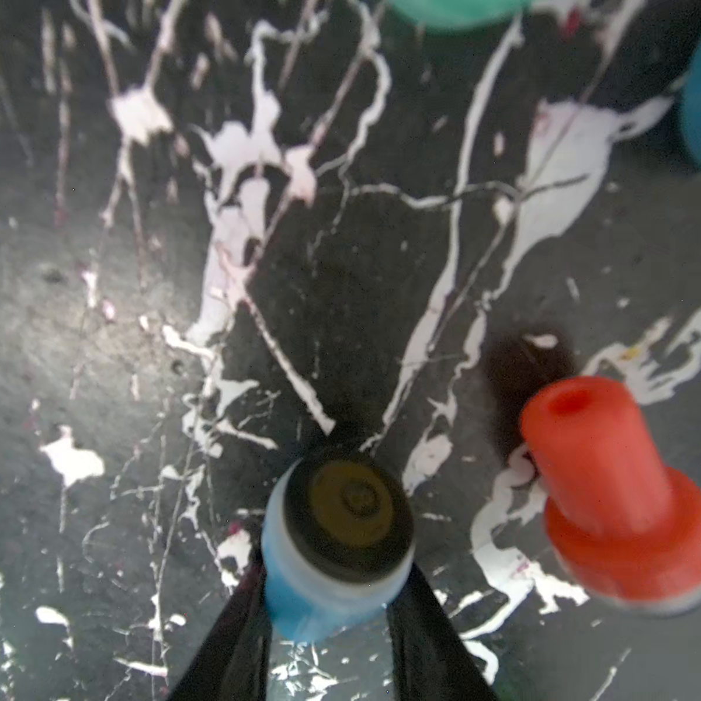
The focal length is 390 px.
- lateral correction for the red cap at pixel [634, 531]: right
